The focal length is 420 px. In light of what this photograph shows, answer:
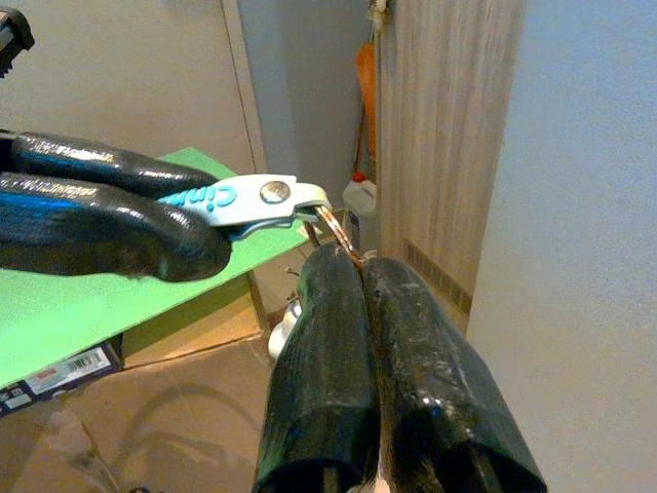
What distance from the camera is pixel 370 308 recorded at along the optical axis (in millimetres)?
75

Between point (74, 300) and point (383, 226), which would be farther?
point (383, 226)

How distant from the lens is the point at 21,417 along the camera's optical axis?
483mm

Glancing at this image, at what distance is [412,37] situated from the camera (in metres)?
0.76

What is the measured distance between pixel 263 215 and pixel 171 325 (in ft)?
1.58

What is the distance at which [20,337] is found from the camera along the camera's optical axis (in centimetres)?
46.3

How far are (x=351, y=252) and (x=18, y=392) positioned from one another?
53.1 centimetres

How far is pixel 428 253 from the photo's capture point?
0.93 m

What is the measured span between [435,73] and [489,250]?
37.1cm

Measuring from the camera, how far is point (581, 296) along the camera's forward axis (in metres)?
0.42

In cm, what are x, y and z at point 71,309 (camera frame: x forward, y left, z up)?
(49.2, 30.3, -8.1)

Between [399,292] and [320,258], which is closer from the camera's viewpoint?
[399,292]

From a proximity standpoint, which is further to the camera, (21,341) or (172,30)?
(172,30)

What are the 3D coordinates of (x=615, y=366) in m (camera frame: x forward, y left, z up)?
(0.409, -0.290, -0.124)

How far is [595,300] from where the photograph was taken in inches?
16.02

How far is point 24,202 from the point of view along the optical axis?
92mm

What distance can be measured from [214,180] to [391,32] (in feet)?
2.71
